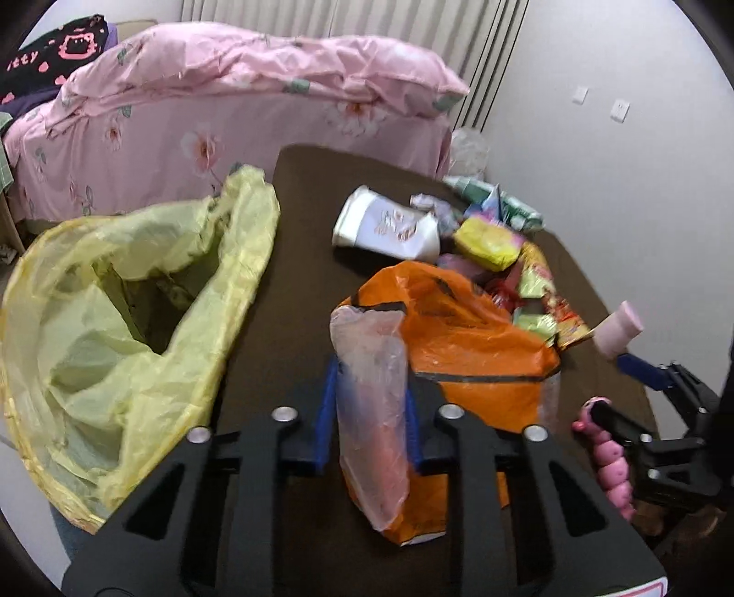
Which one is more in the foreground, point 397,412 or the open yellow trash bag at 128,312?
point 397,412
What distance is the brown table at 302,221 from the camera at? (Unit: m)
0.232 m
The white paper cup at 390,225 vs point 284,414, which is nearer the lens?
point 284,414
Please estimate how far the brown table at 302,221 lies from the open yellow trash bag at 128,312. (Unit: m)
0.209 m
